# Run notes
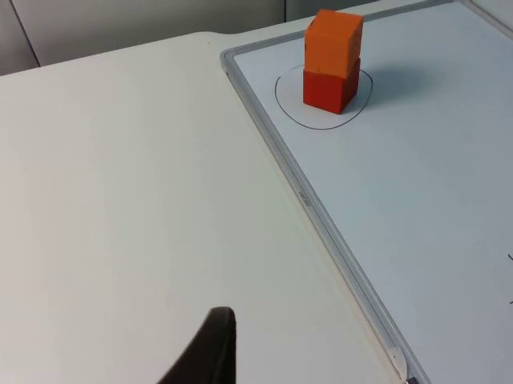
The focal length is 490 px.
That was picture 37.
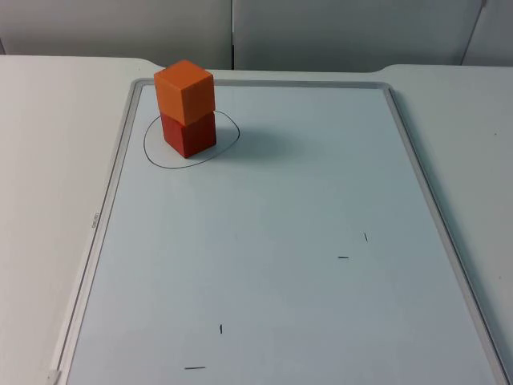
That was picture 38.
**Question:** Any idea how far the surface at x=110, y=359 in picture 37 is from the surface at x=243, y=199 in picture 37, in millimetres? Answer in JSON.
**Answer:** {"value_mm": 199}

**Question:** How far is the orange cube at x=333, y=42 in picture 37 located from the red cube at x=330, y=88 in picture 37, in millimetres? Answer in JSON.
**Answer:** {"value_mm": 60}

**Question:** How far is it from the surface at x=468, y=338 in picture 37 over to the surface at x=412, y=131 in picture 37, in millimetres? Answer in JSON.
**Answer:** {"value_mm": 248}

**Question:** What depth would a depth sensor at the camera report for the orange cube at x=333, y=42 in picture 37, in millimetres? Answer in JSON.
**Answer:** {"value_mm": 518}

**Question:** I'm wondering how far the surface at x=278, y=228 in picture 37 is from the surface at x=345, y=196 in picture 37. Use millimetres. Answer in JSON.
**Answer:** {"value_mm": 78}

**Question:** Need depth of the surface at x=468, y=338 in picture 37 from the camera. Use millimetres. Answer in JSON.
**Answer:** {"value_mm": 396}

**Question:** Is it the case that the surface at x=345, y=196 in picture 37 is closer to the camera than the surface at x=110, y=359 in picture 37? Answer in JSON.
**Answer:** {"value": false}

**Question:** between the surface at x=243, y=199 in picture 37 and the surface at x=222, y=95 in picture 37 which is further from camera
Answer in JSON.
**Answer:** {"value": "surface at x=222, y=95 in picture 37"}

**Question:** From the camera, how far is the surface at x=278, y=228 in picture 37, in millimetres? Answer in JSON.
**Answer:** {"value_mm": 482}

